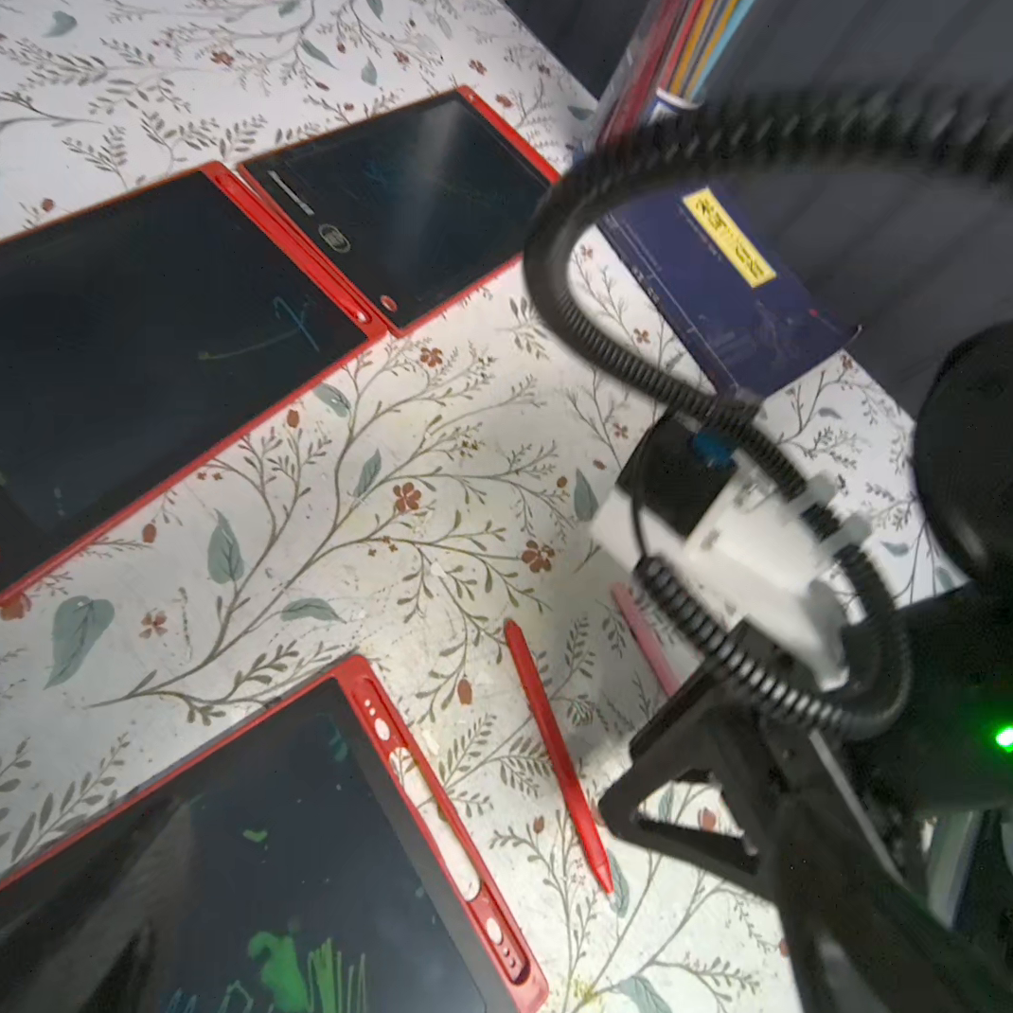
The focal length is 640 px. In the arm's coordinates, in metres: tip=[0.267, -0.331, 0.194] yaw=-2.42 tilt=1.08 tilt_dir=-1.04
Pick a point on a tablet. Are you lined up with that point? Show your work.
Tablet: at (258, 883)
Where the gripper would land if lowered vertically: (314, 879)
Gap right in the image ≈ -0.018 m
Gap up in the image ≈ -0.001 m
Image right, in the arm's axes = (cos(yaw), sin(yaw)) = (cos(-2.42), sin(-2.42)) = (-0.751, -0.661)
Image up, in the arm's axes = (-sin(yaw), cos(yaw)) = (0.661, -0.751)
Move = gap right × image right + gap up × image up = -0.018 × (-0.751, -0.661) + (-0.001) × (0.661, -0.751) = (0.013, 0.013) m
Target = tip + move = (0.267, -0.331) + (0.013, 0.013) = (0.280, -0.318) m
Length of the move = √(0.013² + 0.013²) = 0.018 m
Lined up (within 0.02 m)? 0.018 < 0.02, so yes
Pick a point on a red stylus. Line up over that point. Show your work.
Red stylus: at (558, 755)
Where the gripper would land if lowered vertically: (314, 879)
Gap right in the image ≈ 0.103 m
Gap up in the image ≈ 0.046 m
Image right, in the arm's axes = (cos(yaw), sin(yaw)) = (cos(-2.42), sin(-2.42)) = (-0.751, -0.661)
Image up, in the arm's axes = (-sin(yaw), cos(yaw)) = (0.661, -0.751)
Move = gap right × image right + gap up × image up = 0.103 × (-0.751, -0.661) + 0.046 × (0.661, -0.751) = (-0.047, -0.103) m
Target = tip + move = (0.267, -0.331) + (-0.047, -0.103) = (0.220, -0.434) m
Length of the move = √((-0.047)² + (-0.103)²) = 0.113 m
Lined up already (within 0.02 m)? 0.113 ≥ 0.02, so no
